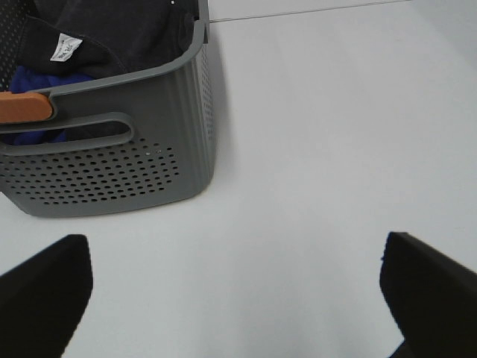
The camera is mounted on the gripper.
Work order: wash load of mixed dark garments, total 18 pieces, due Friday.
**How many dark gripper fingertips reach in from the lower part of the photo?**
Two fingertips

**Along the hand's own axes, what displacement gets it to the orange bar at pixel (26,108)? (in centimeters)**
15.5 cm left / 1.2 cm up / 17.5 cm forward

**How far past the fingertips, in the pointing direction, is the spot at pixel (119,36)? (in centimeters)**
39.7 cm

**Relative to my fingertips, how far to the side is the spot at pixel (119,36)? (in centimeters)**
14.4 cm left

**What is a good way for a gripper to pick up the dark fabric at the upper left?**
Pinch a loose fold and lift it slowly so that it doesn't snag.

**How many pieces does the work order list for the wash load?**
The work order lists 18 pieces.

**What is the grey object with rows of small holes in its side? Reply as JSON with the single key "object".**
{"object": "plastic basket"}

**What's the lateral misalignment of the bright blue cloth at pixel (30,83) relative to the jaws? (in centimeters)**
24.8 cm left

